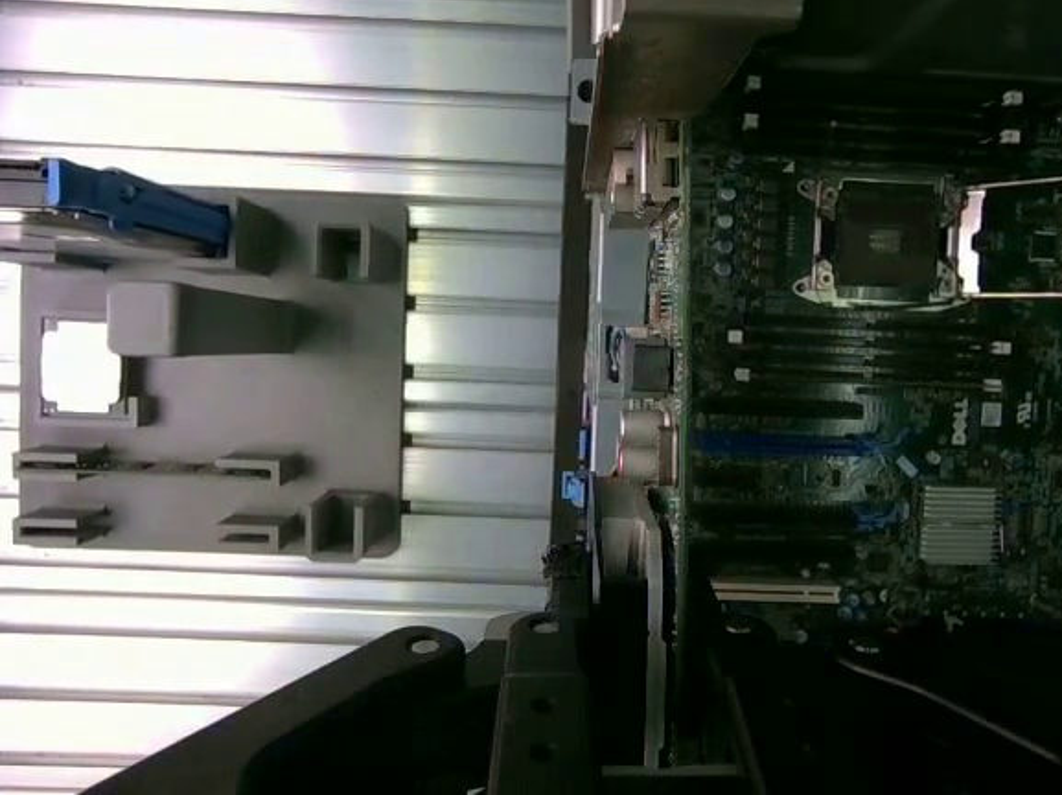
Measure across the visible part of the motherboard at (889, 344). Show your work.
Actual size: about 30.3 cm
Edges: (879, 622), (899, 85)
Size in the image = sqrt((899 - 879)^2 + (622 - 85)^2) = 537 px
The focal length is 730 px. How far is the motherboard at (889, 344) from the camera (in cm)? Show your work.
Depth = focal length * actual size / size in the image = 730 * 30.3 / 537 = 41.2 cm
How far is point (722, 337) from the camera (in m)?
0.40
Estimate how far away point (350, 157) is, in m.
0.42
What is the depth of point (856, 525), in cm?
40.9
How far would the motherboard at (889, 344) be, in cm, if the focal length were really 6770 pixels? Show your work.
Depth = focal length * actual size / size in the image = 6770 * 30.3 / 537 = 382.0 cm
